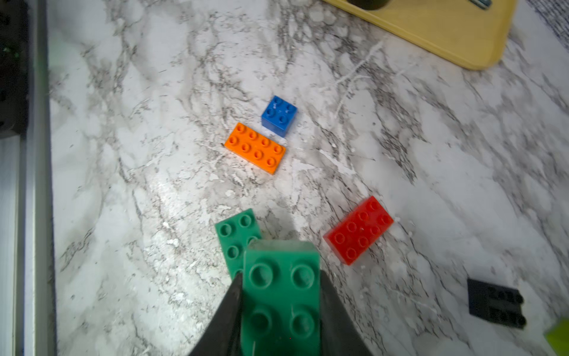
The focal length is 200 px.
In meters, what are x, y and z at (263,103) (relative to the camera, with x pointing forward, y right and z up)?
(0.253, -0.019, 0.081)

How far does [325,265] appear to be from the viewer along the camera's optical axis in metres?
0.206

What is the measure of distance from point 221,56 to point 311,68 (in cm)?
12.2

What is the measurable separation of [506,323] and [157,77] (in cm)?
44.2

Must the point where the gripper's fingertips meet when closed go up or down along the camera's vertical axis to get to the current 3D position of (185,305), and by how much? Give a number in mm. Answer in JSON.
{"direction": "down", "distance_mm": 68}

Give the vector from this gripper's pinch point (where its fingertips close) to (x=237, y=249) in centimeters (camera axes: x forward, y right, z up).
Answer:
(6.0, -3.2, -0.5)

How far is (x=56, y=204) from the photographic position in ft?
0.686

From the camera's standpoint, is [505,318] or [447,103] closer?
[505,318]

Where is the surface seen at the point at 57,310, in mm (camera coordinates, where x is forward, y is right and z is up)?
(184, -203, -119)

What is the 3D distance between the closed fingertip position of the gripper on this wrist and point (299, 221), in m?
0.123

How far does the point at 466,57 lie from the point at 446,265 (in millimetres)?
264

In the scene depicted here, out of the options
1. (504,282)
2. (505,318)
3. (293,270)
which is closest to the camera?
(293,270)

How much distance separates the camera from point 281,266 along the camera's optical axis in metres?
0.078

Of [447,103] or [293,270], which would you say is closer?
[293,270]

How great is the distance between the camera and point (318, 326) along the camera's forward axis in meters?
0.076

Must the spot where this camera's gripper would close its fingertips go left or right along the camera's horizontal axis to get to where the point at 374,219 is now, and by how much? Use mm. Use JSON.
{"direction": "right", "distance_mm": 97}

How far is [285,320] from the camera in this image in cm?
7.6

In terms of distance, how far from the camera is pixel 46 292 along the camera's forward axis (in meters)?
0.187

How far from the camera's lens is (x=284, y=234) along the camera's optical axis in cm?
21.2

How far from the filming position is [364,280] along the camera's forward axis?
8.01 inches

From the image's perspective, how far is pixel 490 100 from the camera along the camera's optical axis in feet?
0.880

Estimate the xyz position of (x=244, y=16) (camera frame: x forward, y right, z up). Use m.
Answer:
(0.292, -0.049, 0.214)

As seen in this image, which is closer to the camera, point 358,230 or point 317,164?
point 358,230

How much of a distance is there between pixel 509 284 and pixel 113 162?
1.453 feet

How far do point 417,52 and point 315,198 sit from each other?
0.832 feet

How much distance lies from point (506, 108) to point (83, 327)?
53.4cm

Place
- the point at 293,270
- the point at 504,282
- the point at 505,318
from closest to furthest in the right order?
the point at 293,270 < the point at 505,318 < the point at 504,282
